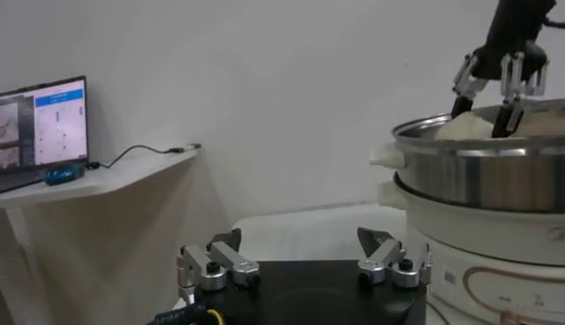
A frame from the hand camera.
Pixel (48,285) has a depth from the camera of 101 centimetres.
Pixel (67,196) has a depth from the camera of 48 centimetres.
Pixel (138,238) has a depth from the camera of 90 centimetres.
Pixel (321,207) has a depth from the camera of 79 centimetres.
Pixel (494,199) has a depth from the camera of 29 centimetres.
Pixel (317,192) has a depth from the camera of 78 centimetres.
